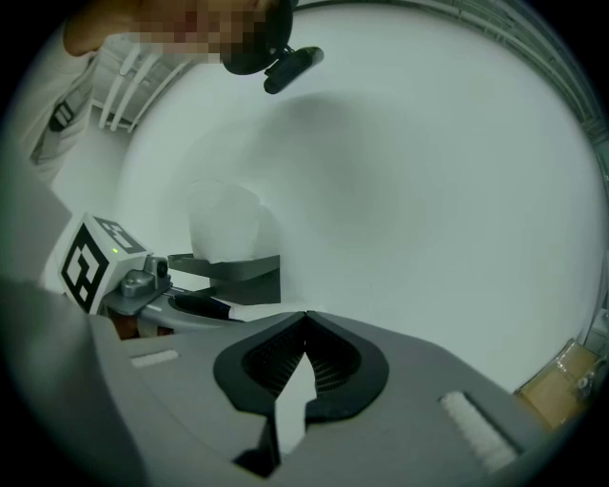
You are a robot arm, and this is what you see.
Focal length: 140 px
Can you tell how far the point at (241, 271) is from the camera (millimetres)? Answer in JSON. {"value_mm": 143}
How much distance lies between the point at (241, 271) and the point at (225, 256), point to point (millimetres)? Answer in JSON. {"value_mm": 27}
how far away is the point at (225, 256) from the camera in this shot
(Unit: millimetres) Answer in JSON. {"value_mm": 148}
